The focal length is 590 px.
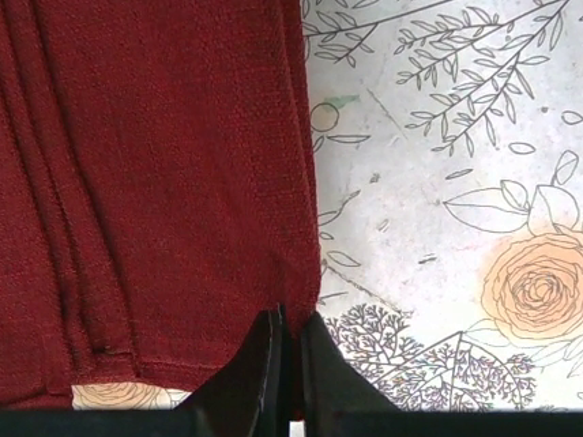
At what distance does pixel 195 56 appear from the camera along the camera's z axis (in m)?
0.150

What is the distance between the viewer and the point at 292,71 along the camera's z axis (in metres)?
0.150

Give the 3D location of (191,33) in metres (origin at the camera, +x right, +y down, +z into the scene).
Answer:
(-0.025, -0.046, 0.148)

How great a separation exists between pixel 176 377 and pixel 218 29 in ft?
0.359

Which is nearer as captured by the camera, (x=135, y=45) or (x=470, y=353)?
(x=135, y=45)

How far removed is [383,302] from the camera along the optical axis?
0.611 feet

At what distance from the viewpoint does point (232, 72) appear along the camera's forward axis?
0.483ft

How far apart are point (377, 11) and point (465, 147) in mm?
45

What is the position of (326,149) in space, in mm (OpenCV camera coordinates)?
(10, -20, 169)

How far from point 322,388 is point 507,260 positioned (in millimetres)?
110

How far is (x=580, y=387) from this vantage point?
0.196m

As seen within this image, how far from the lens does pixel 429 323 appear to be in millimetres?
189

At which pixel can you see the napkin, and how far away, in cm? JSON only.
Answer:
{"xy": [22, 128], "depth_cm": 16.3}

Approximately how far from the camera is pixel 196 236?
17.2cm

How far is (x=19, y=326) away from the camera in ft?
0.597

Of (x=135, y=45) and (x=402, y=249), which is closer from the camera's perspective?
(x=135, y=45)

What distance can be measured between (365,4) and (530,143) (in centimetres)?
6.1

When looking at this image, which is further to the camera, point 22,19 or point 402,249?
point 402,249
